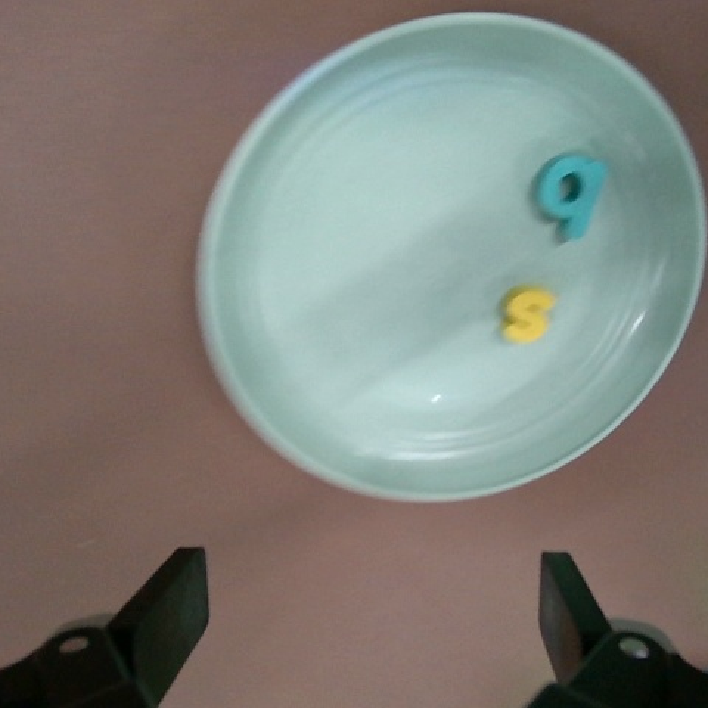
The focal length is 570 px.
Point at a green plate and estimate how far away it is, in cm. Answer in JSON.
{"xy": [384, 294], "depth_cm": 24.0}
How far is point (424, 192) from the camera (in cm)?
22.3
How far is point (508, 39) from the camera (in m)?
0.187
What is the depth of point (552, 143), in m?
0.220
